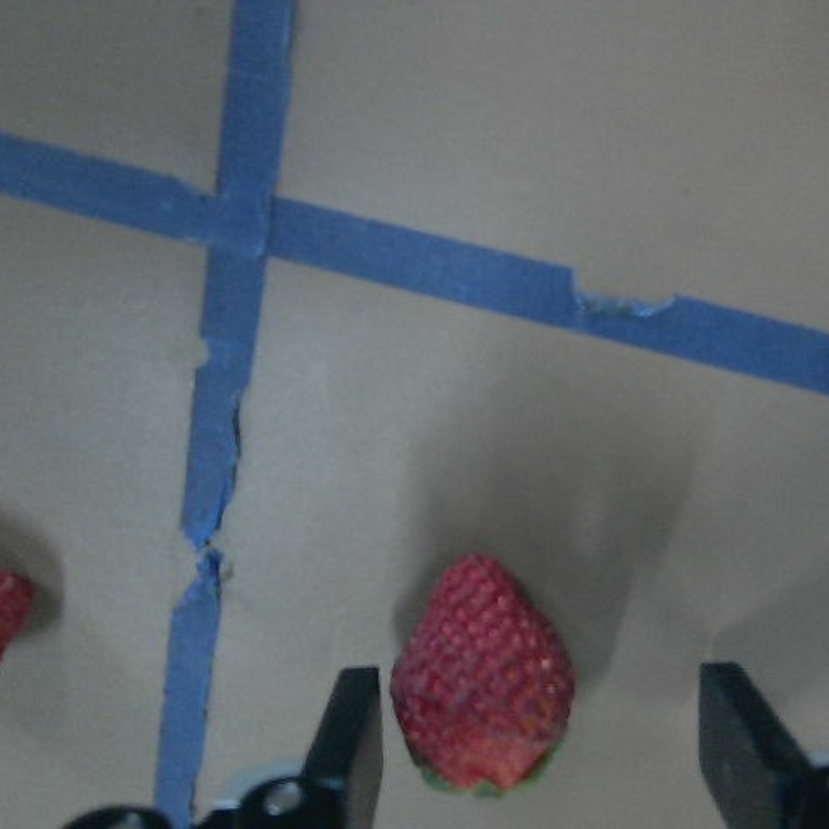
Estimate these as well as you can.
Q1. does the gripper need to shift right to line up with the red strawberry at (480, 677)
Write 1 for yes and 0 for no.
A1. 0

